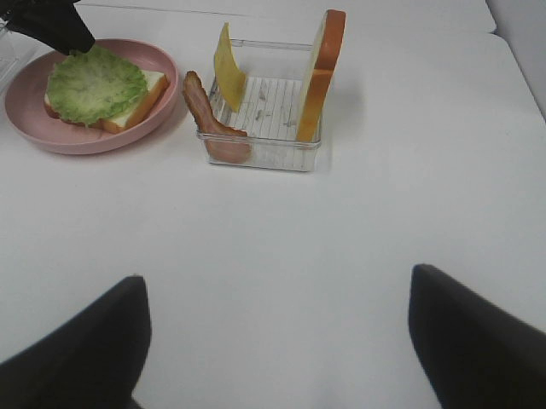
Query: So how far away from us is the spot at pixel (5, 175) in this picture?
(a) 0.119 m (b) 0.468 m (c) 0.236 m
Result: (b)
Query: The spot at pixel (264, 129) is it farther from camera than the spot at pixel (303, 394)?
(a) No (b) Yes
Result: (b)
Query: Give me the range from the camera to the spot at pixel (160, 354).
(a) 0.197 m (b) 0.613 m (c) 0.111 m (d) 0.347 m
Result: (d)
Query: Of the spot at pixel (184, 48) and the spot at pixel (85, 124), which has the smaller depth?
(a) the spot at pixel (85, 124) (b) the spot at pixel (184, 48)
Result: (a)
